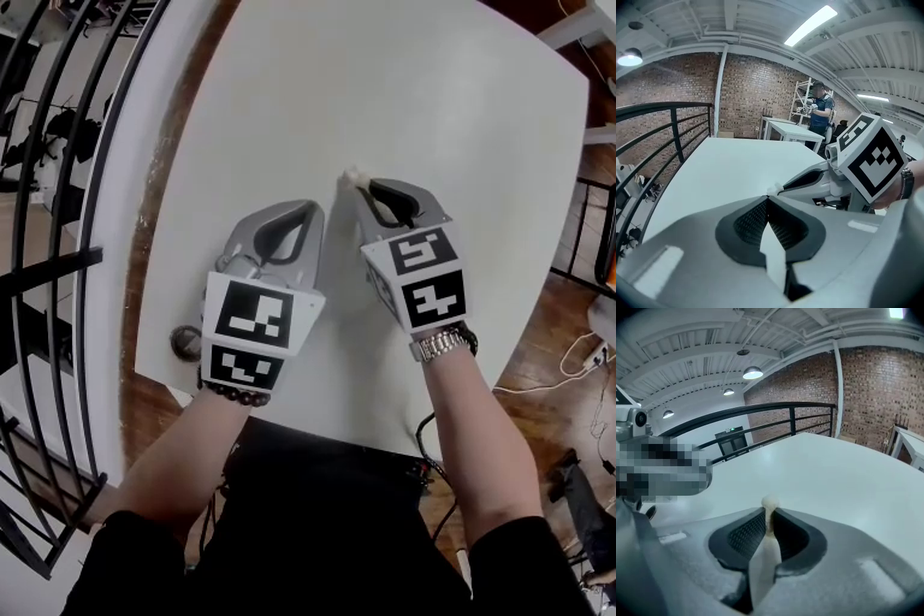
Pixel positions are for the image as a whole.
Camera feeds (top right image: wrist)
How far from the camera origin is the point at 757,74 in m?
1.92

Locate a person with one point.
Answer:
[819, 111]

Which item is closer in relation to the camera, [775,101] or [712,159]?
[712,159]

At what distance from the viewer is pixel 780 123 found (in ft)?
4.72

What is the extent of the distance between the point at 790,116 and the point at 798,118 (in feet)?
1.06

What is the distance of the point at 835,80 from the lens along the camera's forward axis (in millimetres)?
2288

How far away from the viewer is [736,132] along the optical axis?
2513mm

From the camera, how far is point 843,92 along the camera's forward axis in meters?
2.86

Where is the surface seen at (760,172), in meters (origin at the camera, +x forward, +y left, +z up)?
(0.275, 0.031, -0.059)

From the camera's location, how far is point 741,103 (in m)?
2.18

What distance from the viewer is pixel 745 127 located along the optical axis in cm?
252.6

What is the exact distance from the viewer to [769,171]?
0.957 feet

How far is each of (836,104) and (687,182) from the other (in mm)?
4720

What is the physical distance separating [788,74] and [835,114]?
2665mm

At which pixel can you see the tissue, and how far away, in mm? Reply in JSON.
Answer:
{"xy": [773, 189], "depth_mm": 172}

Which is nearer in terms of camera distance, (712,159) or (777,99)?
(712,159)

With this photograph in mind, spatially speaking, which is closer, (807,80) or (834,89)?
(807,80)

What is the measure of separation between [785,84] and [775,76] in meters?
0.39

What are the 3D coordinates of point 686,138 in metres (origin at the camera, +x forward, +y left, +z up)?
(2.042, 2.407, 0.434)
